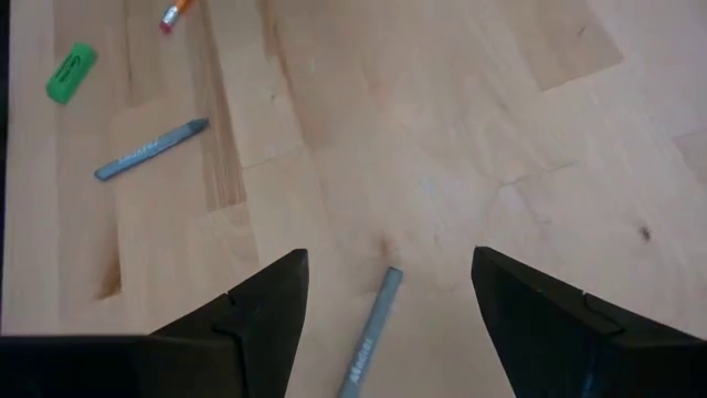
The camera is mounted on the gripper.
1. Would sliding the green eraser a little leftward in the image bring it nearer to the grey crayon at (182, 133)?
no
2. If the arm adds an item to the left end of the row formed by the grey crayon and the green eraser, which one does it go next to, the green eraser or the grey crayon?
the green eraser
